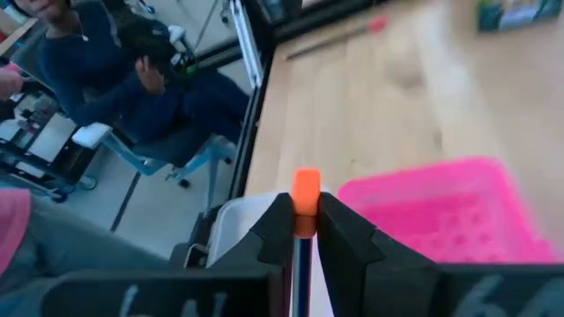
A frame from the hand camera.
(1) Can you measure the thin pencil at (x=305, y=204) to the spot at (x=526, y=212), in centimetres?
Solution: about 22.1 cm
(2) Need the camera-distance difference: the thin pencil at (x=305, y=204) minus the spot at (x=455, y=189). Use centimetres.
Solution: about -15.2 cm
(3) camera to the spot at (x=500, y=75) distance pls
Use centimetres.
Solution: about 29.5 cm
